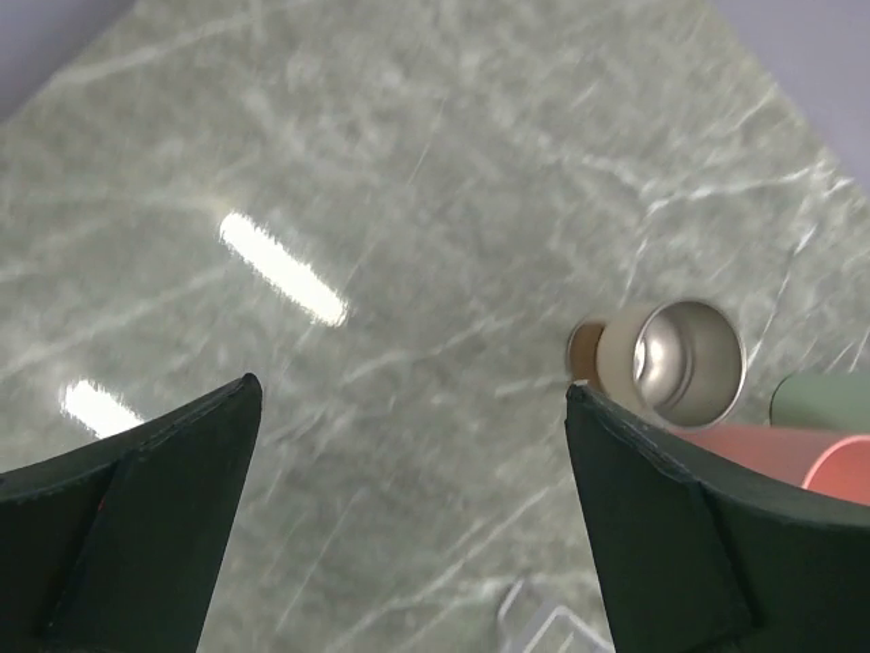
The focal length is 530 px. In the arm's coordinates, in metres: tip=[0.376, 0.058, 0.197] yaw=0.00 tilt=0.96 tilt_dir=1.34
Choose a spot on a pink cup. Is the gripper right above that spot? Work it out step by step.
Pink cup: pixel (820, 461)
Going straight down, the gripper lands at: (331, 369)
Gap right in the picture ~ 0.228 m
Gap up in the picture ~ -0.041 m
Picture right, in the arm's axes = (cos(yaw), sin(yaw)) = (cos(0.00), sin(0.00)) = (1.000, 0.000)
Picture up, in the arm's axes = (-sin(yaw), cos(yaw)) = (0.000, 1.000)
Move = gap right * picture right + gap up * picture up = 0.228 * (1.000, 0.000) + (-0.041) * (0.000, 1.000) = (0.228, -0.041) m
Goal = tip + move = (0.376, 0.058) + (0.228, -0.041) = (0.604, 0.017) m
Length of the move = sqrt(0.228**2 + (-0.041)**2) = 0.232 m
Lined up (within 0.02 m)? 0.232 >= 0.02, so no
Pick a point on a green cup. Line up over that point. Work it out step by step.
Green cup: pixel (832, 402)
Going straight down, the gripper lands at: (331, 369)
Gap right in the picture ~ 0.343 m
Gap up in the picture ~ -0.019 m
Picture right, in the arm's axes = (cos(yaw), sin(yaw)) = (cos(0.00), sin(0.00)) = (1.000, 0.000)
Picture up, in the arm's axes = (-sin(yaw), cos(yaw)) = (0.000, 1.000)
Move = gap right * picture right + gap up * picture up = 0.343 * (1.000, 0.000) + (-0.019) * (0.000, 1.000) = (0.343, -0.019) m
Goal = tip + move = (0.376, 0.058) + (0.343, -0.019) = (0.719, 0.039) m
Length of the move = sqrt(0.343**2 + (-0.019)**2) = 0.344 m
Lined up before moving (within 0.02 m)? 0.344 >= 0.02, so no
